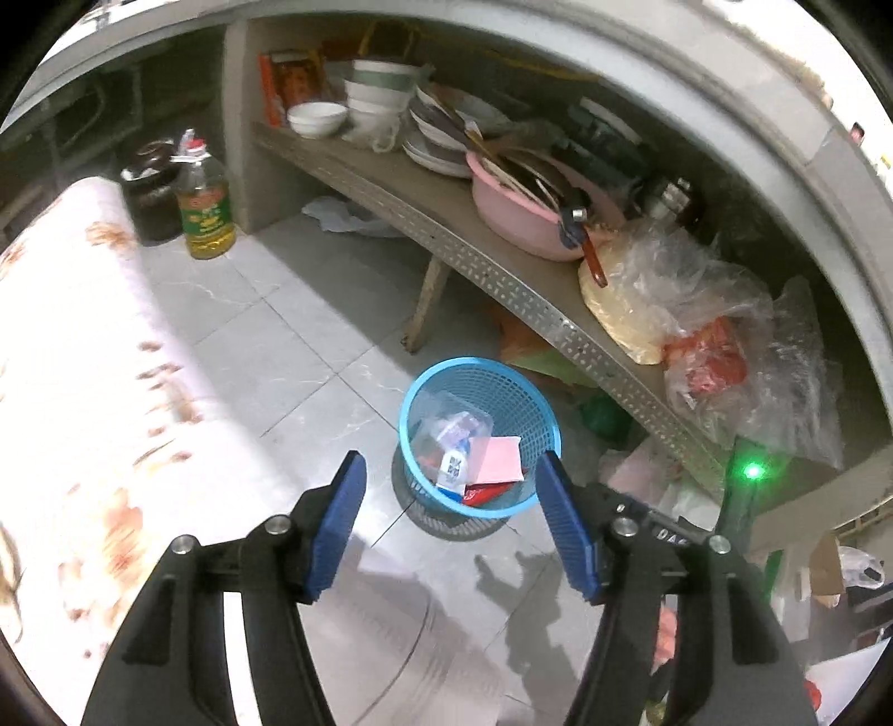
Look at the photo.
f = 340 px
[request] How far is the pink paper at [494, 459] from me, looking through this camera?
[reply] ~53.7cm
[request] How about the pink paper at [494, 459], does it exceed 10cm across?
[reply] No
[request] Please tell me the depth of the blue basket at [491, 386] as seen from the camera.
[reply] ~59.0cm
